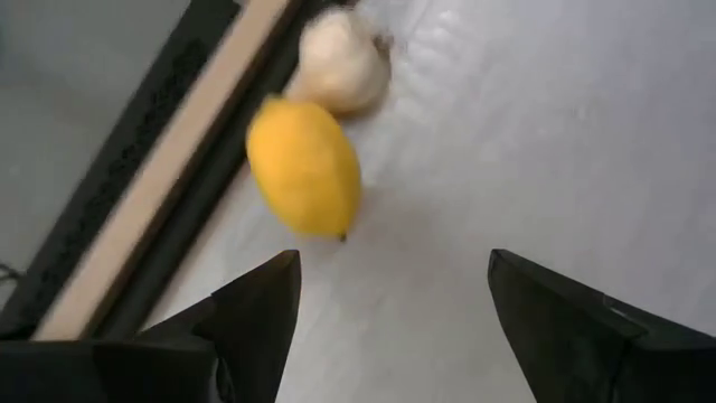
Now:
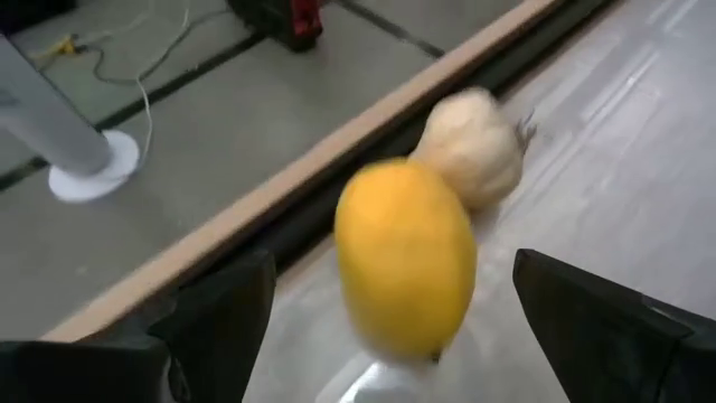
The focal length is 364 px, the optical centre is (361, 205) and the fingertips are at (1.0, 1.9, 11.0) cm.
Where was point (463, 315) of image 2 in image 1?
[356, 206]
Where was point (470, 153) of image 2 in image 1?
[343, 77]
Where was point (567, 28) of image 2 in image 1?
out of view
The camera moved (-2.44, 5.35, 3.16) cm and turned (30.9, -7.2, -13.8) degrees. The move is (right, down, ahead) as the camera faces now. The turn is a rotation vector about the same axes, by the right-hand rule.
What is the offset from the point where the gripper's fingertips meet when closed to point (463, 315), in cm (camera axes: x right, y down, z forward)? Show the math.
In image 1: (356, 206)
Lens distortion: small
Corrected for the turn = (356, 206) rotated by (-30.9, 7.2, 13.8) degrees = (379, 428)
Shift in y = 428 - 315 = 113 px
Pixels from centre = 428 - 205 = 223 px
Depth = (focal length * move down - pixels from centre * move ahead) / shift = (364 * 5.35 - 223 * 3.16) / 113 = (1947.4 - 704.68) / 113 = 1242.72 / 113 = 11.0 cm
Right of the camera = (x - centre x) * depth / focal length = (463 - 361) * 11.0 / 364 = 3.1 cm
Down from the camera = (y - centre y) * depth / focal length = (315 - 205) * 11.0 / 364 = 3.3 cm
Offset = (right, down, depth) - fingertips = (3.1, 3.3, 11.0) - (1.0, 1.9, 11.0) = (2.1, 1.4, 0.0) cm
Would the fingertips close on that exact spot? maybe
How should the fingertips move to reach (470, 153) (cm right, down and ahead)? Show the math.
In image 1: (343, 77)
Lens distortion: small
Corrected for the turn = (343, 77) rotated by (-30.9, 7.2, 13.8) degrees = (396, 283)
Shift in y = 283 - 153 = 130 px
Pixels from centre = 283 - 205 = 78 px
Depth = (focal length * move down - pixels from centre * move ahead) / shift = (364 * 5.35 - 78 * 3.16) / 130 = (1947.4 - 246.48) / 130 = 1700.92 / 130 = 13.1 cm
Right of the camera = (x - centre x) * depth / focal length = (470 - 361) * 13.1 / 364 = 3.9 cm
Down from the camera = (y - centre y) * depth / focal length = (153 - 205) * 13.1 / 364 = -1.9 cm
Offset = (right, down, depth) - fingertips = (3.9, -1.9, 13.1) - (1.0, 1.9, 11.0) = (2.9, -3.8, 2.1) cm
Would the fingertips close on that exact spot? no
